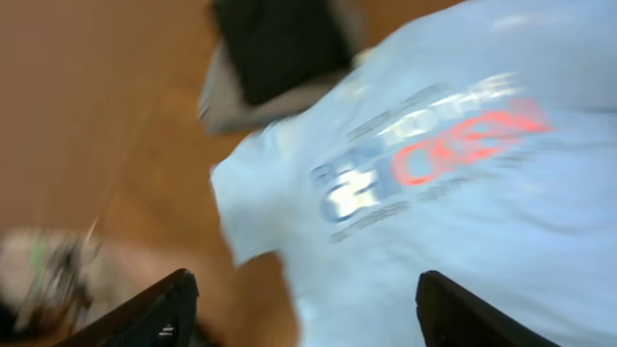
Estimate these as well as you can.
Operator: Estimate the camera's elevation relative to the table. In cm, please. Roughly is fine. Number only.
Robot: 44
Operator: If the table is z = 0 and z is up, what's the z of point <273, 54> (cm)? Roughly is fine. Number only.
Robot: 11
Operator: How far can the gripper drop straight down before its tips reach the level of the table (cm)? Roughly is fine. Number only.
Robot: 35
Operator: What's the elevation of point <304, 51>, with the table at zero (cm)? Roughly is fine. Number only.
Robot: 10
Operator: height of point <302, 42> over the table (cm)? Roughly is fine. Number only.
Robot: 11
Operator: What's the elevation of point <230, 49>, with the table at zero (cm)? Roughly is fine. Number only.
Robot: 13
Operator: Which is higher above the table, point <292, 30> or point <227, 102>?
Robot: point <292, 30>
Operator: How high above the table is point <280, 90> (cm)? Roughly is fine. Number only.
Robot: 8
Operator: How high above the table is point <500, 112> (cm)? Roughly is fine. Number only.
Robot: 0
